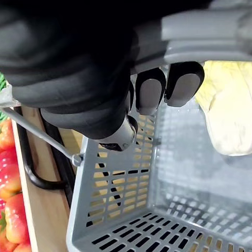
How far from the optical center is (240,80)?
0.22m

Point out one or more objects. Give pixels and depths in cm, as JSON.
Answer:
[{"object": "pale yellow leafy vegetable", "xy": [231, 116], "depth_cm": 22.6}]

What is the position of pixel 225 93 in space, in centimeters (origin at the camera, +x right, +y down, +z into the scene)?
(13.8, -4.5, 22.8)

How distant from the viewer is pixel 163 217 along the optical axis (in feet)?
0.93

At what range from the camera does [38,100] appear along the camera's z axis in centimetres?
6.1

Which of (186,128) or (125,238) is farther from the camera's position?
(186,128)

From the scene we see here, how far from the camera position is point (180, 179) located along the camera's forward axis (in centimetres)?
29.7

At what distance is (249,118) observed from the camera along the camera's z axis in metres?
0.22

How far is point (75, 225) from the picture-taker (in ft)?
0.67

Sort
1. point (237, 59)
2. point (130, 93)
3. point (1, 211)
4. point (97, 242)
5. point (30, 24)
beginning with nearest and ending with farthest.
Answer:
point (30, 24) < point (237, 59) < point (130, 93) < point (97, 242) < point (1, 211)

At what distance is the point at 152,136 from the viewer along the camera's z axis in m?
0.34

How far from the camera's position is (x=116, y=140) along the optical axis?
98mm

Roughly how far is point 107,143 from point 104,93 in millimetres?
45

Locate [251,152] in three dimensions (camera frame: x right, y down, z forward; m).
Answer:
(0.168, 0.035, 0.217)

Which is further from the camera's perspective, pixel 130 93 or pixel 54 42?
pixel 130 93

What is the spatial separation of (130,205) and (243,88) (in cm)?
25.6

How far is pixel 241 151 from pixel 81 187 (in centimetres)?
22.3

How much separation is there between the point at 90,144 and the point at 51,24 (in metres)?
0.18
